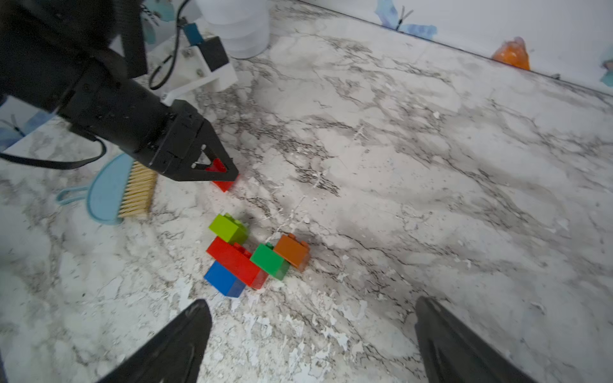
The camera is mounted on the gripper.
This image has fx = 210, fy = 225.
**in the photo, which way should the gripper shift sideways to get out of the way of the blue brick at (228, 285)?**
Right.

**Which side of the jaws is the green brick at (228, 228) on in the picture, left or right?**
Left.

